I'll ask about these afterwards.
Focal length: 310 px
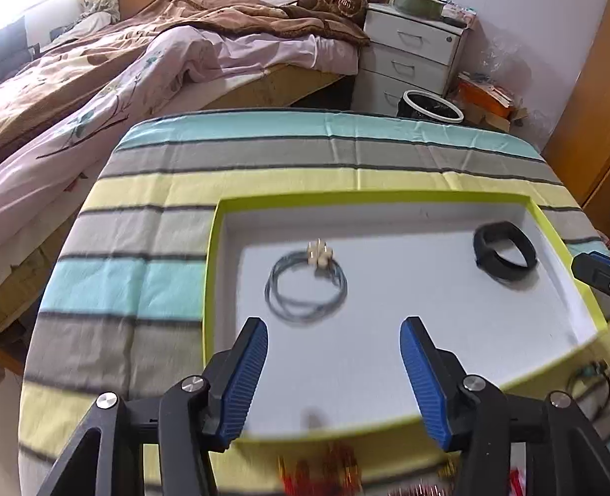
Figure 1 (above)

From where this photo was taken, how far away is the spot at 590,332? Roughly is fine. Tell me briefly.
About 0.16m from the camera.
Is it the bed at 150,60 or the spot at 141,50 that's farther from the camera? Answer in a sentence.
The spot at 141,50 is farther.
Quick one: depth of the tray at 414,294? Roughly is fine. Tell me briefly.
Roughly 0.20m.
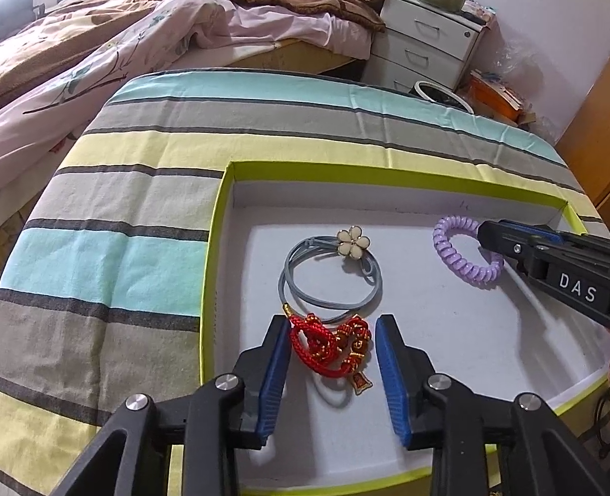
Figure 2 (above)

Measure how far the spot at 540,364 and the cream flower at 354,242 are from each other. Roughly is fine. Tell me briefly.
Roughly 0.14m.
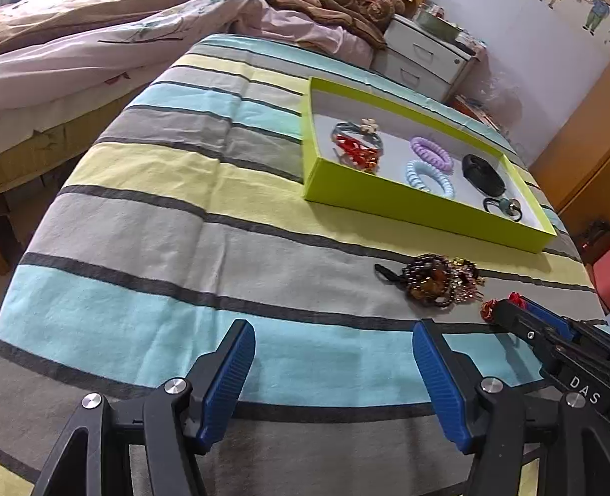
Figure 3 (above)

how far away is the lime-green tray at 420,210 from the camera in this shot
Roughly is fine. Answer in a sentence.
That's 0.21m.
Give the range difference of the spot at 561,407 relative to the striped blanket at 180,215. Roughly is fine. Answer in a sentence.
I'd say -0.11m.
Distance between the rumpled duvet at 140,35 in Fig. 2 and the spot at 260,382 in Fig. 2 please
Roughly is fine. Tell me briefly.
About 0.60m.
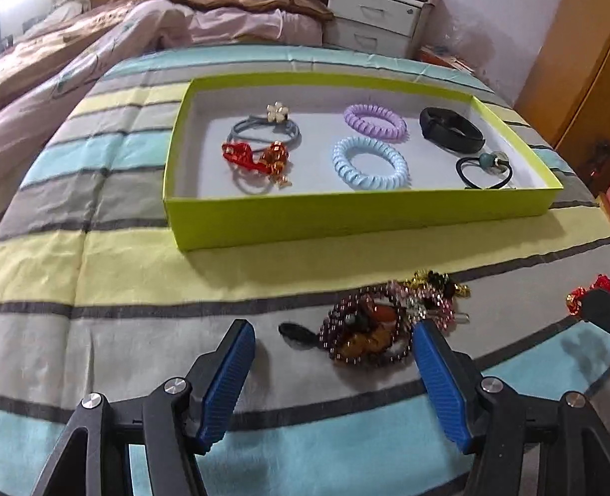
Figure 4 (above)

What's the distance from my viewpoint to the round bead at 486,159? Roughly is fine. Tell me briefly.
0.22m, roughly.
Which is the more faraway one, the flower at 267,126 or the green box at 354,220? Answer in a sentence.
The flower is farther.
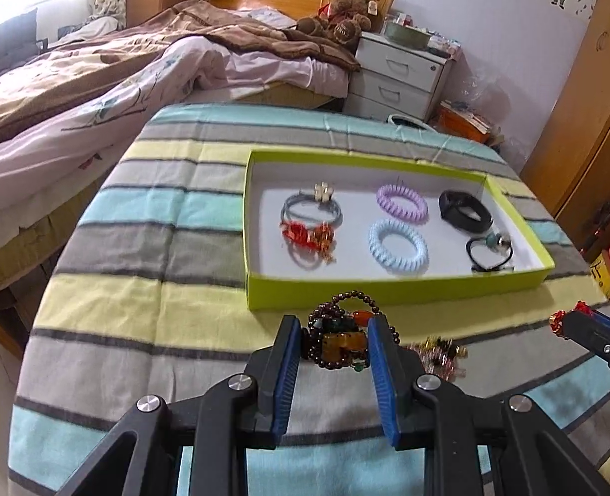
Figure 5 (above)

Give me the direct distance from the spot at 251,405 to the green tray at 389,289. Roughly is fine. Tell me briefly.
Straight line: 0.14m.
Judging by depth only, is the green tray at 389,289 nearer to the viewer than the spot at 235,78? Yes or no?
Yes.
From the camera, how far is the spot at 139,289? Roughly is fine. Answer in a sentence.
I'd estimate 0.18m.
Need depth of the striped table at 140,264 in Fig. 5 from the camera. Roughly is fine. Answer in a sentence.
That's 0.20m.
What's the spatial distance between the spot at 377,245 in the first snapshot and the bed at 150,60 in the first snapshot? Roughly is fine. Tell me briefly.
Around 0.61m, point to point.
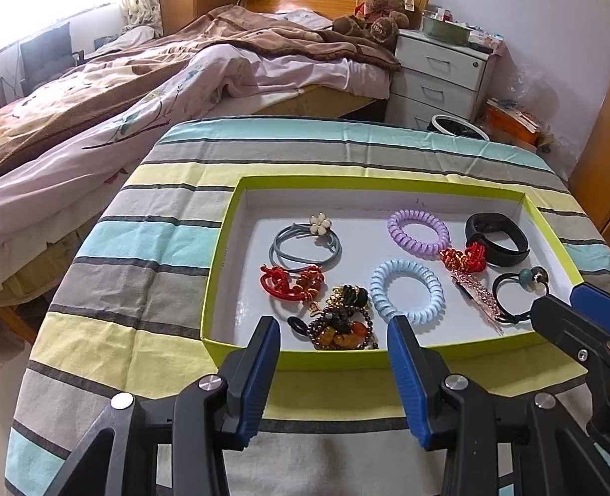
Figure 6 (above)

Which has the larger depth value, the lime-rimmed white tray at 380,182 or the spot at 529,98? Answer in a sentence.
The spot at 529,98 is deeper.
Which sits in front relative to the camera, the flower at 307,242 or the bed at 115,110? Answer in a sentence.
The flower is in front.
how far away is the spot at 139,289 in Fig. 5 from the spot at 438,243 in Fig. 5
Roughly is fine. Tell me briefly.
Estimated: 0.25m.
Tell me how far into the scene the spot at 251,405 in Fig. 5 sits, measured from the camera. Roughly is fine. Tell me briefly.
0.07m or so.
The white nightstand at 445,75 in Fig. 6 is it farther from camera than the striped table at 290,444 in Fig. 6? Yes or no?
Yes.
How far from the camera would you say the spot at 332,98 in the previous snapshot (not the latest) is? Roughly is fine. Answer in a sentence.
The depth is 1.25m.
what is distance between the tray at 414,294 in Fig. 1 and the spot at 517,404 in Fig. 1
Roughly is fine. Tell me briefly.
Around 0.14m.
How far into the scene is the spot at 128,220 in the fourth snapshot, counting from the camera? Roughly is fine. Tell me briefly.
About 0.15m.
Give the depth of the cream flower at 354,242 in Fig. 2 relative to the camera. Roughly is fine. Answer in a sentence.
I'd estimate 0.15m.
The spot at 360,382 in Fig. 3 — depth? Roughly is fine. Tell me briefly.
0.14m or so.
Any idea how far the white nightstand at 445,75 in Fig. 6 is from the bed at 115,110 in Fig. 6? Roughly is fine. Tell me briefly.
Estimated: 1.17m.
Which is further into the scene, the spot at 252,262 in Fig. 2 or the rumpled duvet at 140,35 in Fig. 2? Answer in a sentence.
The rumpled duvet at 140,35 in Fig. 2 is the more distant one.
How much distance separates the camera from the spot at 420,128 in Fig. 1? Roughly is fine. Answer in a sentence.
It's 0.35m away.
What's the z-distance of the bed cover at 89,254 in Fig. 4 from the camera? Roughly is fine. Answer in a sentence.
The depth is 0.14m.
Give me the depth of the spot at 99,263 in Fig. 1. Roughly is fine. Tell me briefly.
Close to 0.20m.
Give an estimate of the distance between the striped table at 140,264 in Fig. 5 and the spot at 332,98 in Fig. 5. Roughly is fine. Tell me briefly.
Looks like 1.28m.
